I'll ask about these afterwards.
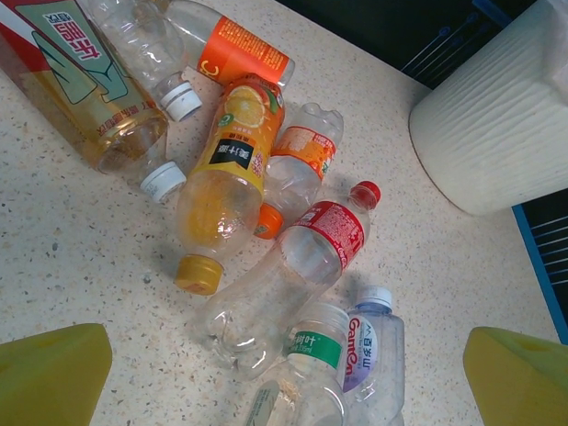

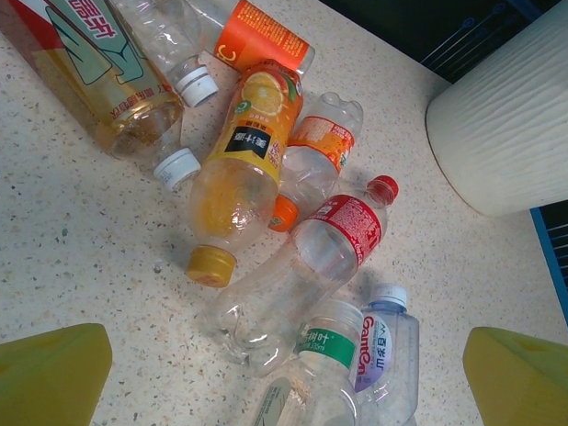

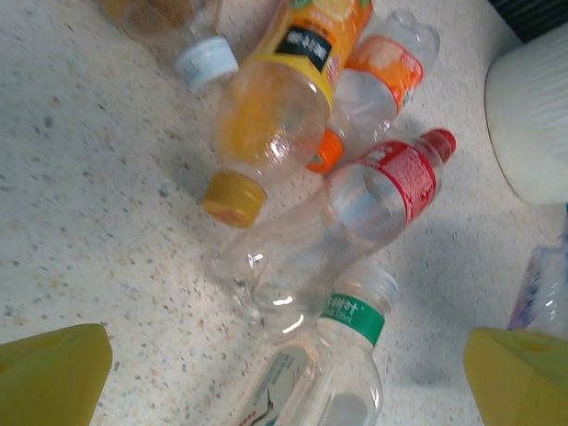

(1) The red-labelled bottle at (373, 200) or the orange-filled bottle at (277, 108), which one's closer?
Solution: the orange-filled bottle
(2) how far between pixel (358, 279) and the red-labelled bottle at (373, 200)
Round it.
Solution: 5 cm
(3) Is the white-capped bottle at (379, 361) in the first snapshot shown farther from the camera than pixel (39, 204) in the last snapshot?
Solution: yes
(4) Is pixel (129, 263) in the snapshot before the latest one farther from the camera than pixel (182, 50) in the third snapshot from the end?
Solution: no
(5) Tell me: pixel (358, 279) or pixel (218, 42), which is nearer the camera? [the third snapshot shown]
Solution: pixel (218, 42)
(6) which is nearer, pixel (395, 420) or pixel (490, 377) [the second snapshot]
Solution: pixel (490, 377)
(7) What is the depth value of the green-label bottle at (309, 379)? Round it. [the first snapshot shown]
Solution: 25 cm
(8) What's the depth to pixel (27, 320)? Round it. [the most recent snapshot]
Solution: 16 cm
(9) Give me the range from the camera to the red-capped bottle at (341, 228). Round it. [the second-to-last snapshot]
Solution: 28 cm
